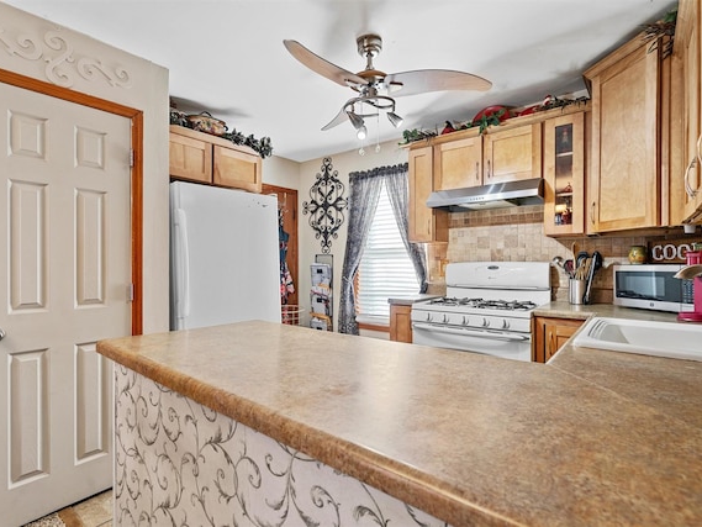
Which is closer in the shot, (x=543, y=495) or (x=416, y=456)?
(x=543, y=495)

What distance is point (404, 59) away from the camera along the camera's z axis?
2448mm

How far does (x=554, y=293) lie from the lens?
311 cm

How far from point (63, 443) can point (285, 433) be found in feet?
6.91

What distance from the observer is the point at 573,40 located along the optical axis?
224 centimetres

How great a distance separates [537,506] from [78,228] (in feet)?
7.70

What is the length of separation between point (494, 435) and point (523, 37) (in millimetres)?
2396

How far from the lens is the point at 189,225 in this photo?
2.49 meters

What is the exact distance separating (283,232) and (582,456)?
167 inches

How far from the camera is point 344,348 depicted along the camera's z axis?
95cm

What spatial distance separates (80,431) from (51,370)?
0.37 meters

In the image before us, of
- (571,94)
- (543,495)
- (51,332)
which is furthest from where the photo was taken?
(571,94)

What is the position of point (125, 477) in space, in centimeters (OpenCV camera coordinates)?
(-61, 57, 105)

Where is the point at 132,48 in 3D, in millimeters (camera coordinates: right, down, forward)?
(-1236, -1213, 2219)

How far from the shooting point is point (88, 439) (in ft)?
6.79

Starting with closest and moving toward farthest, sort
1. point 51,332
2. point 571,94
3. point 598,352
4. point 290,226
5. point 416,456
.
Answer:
point 416,456
point 598,352
point 51,332
point 571,94
point 290,226

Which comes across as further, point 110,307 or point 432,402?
point 110,307

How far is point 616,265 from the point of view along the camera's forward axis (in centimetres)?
270

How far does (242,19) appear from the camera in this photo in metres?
2.01

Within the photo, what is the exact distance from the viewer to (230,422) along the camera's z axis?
27.7 inches

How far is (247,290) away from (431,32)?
6.45ft

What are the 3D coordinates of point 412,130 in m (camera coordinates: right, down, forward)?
(0.54, -1.18, 3.57)

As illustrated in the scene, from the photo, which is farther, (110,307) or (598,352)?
(110,307)
